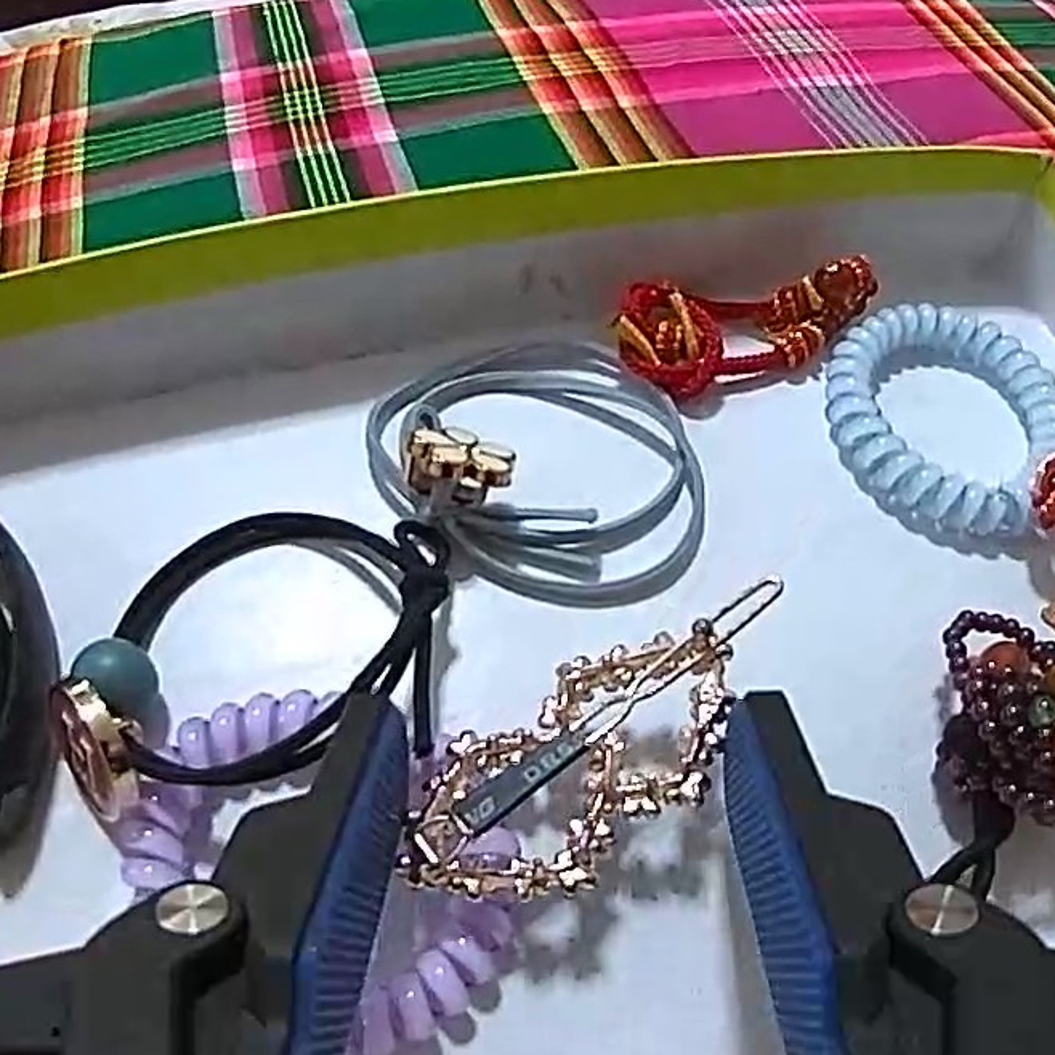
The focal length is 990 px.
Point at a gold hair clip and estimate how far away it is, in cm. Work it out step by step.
Pixel: (491, 770)
Opposite edges: (556, 674), (653, 813)
Apparent size = sqrt((653 - 556)**2 + (813 - 674)**2) = 169 px
Physical size ~ 2.3 cm
Depth = focal length * physical size / apparent size = 990 * 2.3 / 169 = 13.5 cm
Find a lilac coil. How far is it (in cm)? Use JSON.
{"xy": [464, 937], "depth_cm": 11.6}
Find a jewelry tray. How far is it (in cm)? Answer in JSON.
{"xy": [125, 401], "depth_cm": 16.6}
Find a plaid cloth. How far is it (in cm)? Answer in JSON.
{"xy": [28, 156], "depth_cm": 21.2}
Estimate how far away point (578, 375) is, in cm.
18.1
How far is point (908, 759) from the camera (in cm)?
14.3
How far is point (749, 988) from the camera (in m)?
0.120
